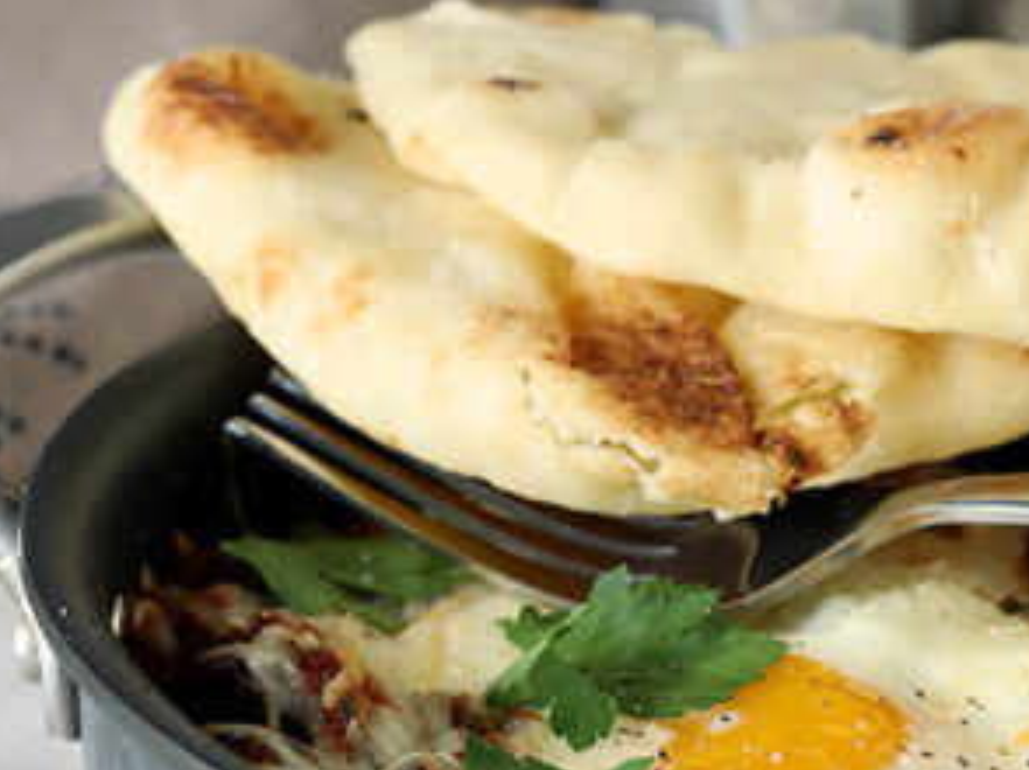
Tell me how far it is between the naan bread at (925, 159) and the fork tines at (453, 502). Use millimetres.
Estimated: 70 millimeters.
Give me a length estimate for the fork tines. Use millimetres.
Around 56 millimeters, longest side.
Say the depth of the fork tines. Use millimetres.
The depth is 529 millimeters.
